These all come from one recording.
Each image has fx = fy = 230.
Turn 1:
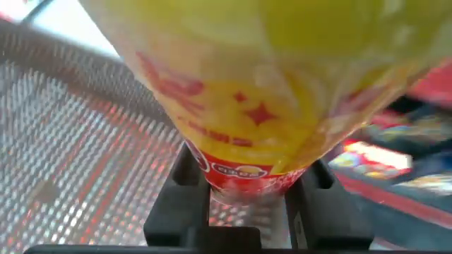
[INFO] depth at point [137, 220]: 281 millimetres
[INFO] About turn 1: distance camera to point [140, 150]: 316 millimetres
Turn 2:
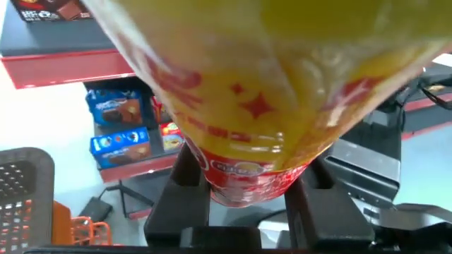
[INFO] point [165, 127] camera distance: 663 millimetres
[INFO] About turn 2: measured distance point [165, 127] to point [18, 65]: 401 millimetres
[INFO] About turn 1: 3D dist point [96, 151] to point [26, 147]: 93 millimetres
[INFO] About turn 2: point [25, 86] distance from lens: 293 millimetres
